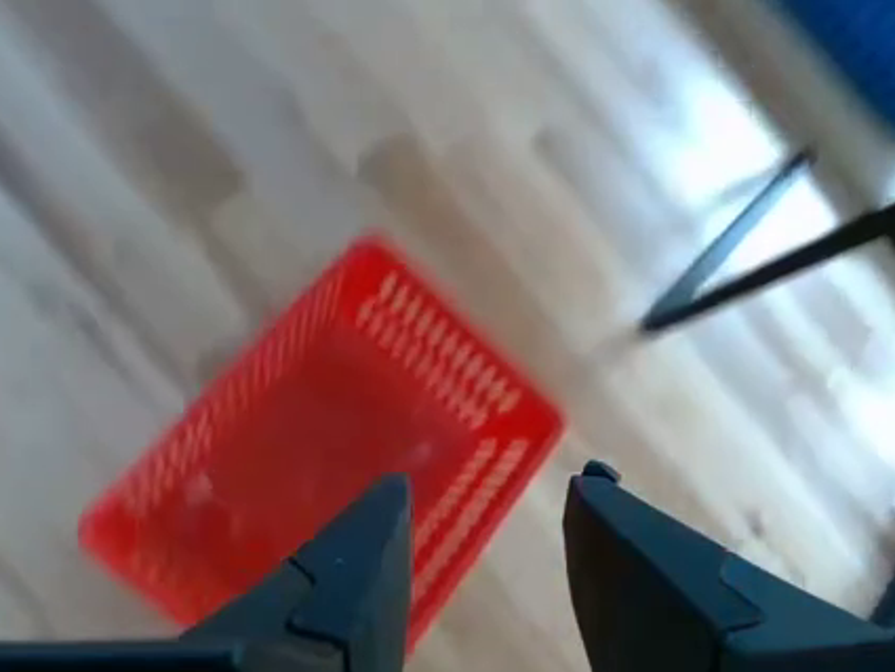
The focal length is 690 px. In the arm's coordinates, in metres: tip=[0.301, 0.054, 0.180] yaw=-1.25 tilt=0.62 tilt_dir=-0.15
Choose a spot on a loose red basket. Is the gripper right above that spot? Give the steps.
Loose red basket: pixel (310, 456)
Spot straight below the gripper: (311, 504)
Error right in the image ≈ -0.001 m
Error up in the image ≈ 0.020 m
Image right, in the arm's axes = (cos(yaw), sin(yaw)) = (cos(-1.25), sin(-1.25)) = (0.315, -0.949)
Image up, in the arm's axes = (-sin(yaw), cos(yaw)) = (0.949, 0.315)
Move = error right · image right + error up · image up = -0.001 · (0.315, -0.949) + 0.020 · (0.949, 0.315) = (0.019, 0.007) m
Goal = tip + move = (0.301, 0.054) + (0.019, 0.007) = (0.320, 0.061) m
Distance to move = √(0.019² + 0.007²) = 0.02025 m
Lined up (within 0.02 m)? 0.02025 ≥ 0.02, so no
